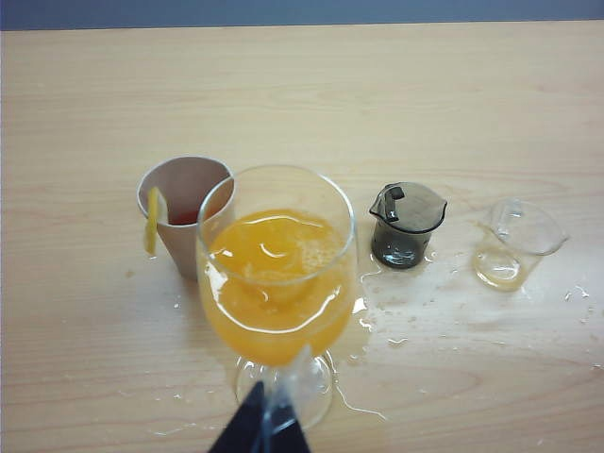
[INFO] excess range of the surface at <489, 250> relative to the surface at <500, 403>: 8.9 centimetres.
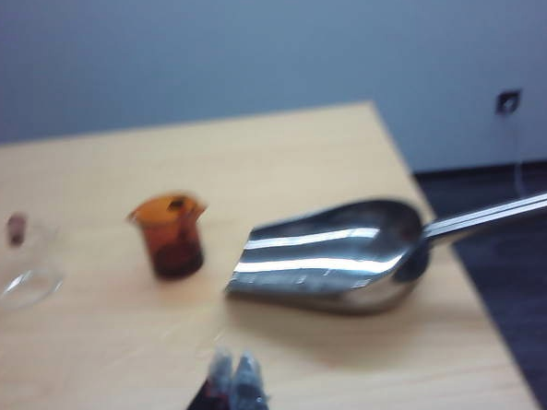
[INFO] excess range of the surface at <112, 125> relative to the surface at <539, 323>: 54.4 centimetres.
